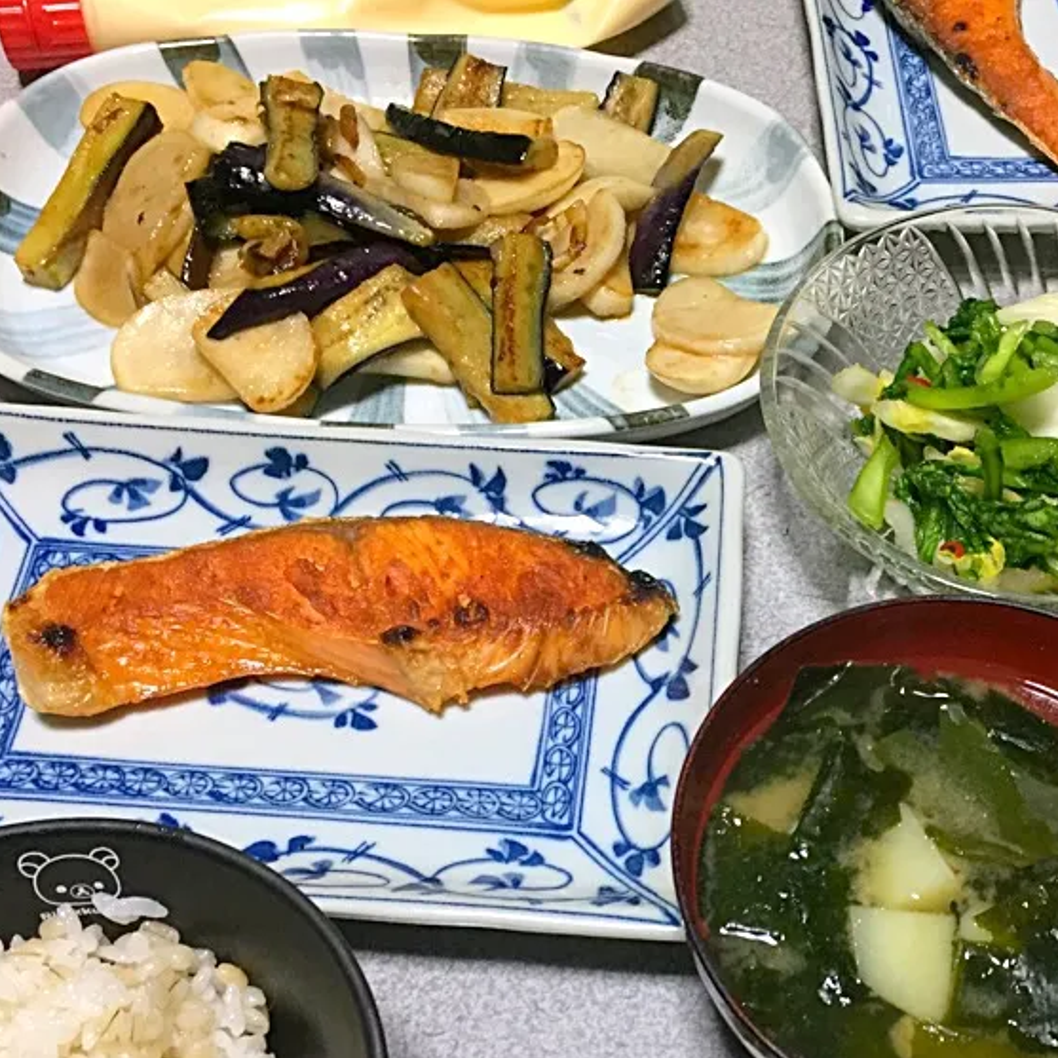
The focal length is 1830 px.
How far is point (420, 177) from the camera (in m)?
0.503
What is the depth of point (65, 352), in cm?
49.1
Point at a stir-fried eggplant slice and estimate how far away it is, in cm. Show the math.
Position in the image: (318, 198)
Edges: (209, 166), (434, 234)
Size in the image = √((434 − 209)² + (234 − 166)²) = 235 px
Physical size ≈ 6.3 cm
Depth = focal length × physical size / size in the image = 1830 × 6.3 / 235 = 49.1 cm
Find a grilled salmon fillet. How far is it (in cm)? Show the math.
Position in the image: (335, 614)
Edges: (10, 631), (671, 597)
Size in the image = √((671 − 10)² + (631 − 597)²) = 662 px
Physical size ≈ 15.3 cm
Depth = focal length × physical size / size in the image = 1830 × 15.3 / 662 = 42.3 cm
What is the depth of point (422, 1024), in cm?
39.0
